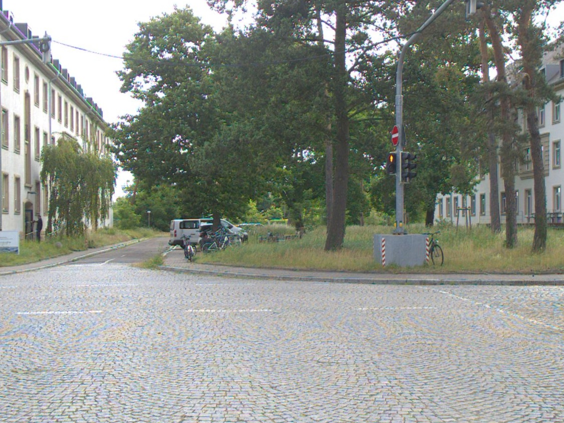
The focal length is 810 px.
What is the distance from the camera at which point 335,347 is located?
990cm

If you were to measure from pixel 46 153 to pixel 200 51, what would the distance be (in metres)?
12.8

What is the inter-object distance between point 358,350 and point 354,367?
1.18 m

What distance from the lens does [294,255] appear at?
29.7 meters

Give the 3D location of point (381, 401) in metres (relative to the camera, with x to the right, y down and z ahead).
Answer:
(0.85, 1.55, 6.91)

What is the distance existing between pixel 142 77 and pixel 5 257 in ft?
52.5

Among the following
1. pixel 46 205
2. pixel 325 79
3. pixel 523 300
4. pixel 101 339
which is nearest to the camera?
pixel 101 339

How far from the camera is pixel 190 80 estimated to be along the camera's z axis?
1690 inches

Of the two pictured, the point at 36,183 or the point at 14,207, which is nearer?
the point at 14,207

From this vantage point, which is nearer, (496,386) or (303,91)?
(496,386)

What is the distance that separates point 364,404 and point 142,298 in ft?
32.6

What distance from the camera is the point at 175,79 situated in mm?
43820

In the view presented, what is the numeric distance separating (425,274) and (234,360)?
1513cm

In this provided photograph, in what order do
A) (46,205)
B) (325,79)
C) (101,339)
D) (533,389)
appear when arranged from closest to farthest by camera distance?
(533,389) → (101,339) → (325,79) → (46,205)

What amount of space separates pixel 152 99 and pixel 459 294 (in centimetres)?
2872

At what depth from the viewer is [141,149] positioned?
43.4 metres

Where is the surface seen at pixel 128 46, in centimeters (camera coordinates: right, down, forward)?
(-887, -906, 4662)

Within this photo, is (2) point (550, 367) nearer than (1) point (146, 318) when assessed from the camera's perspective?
Yes

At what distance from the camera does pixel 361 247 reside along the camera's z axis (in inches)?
1277

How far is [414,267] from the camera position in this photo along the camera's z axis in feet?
79.0

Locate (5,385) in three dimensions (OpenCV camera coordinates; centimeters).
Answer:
(-262, 157, 760)

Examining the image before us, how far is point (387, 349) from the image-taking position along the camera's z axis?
32.5ft

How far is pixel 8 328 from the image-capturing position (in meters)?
11.9
